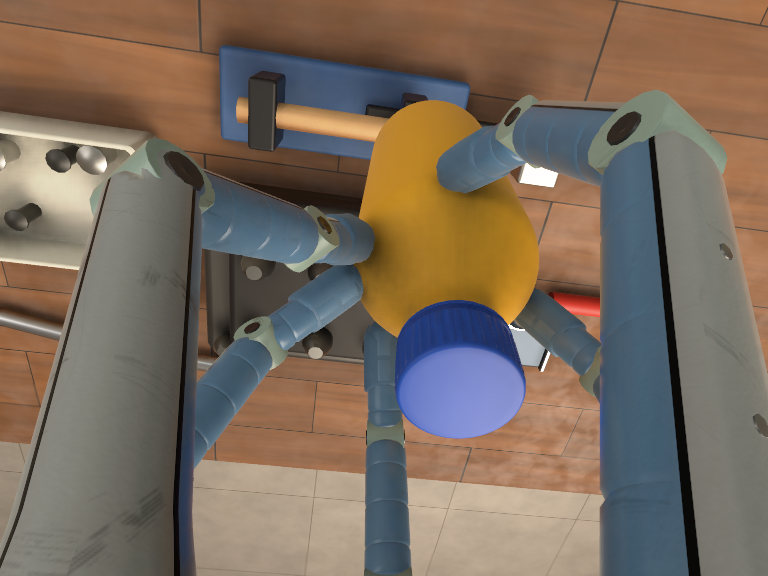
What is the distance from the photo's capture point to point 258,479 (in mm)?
1926

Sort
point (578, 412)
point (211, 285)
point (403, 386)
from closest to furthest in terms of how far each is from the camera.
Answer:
1. point (403, 386)
2. point (211, 285)
3. point (578, 412)

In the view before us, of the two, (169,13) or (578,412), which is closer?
(169,13)

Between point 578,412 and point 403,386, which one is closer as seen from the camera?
point 403,386

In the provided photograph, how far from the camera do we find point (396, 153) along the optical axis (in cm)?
19.7

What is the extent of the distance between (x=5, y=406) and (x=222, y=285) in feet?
1.28

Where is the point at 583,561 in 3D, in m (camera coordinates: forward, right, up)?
(2.219, 0.898, -1.232)

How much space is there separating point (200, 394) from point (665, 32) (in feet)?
1.60

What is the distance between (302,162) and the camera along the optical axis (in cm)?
48.3

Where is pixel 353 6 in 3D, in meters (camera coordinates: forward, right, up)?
(0.417, -0.026, 0.238)

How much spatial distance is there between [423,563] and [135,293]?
249.4cm

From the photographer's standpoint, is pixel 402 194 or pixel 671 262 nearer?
pixel 671 262

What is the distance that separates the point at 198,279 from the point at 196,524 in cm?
234.9

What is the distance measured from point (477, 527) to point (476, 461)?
161.5cm

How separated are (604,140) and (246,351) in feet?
0.35

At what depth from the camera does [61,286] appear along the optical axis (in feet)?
1.80

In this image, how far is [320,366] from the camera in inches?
23.95

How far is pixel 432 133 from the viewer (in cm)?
20.3

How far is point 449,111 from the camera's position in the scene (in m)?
0.24

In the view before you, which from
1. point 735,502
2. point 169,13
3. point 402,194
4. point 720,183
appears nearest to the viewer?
point 735,502

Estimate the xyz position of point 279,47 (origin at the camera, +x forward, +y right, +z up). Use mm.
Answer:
(432, -92, 211)

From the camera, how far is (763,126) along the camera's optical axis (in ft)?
1.54

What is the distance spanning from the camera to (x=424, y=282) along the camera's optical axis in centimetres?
14.2
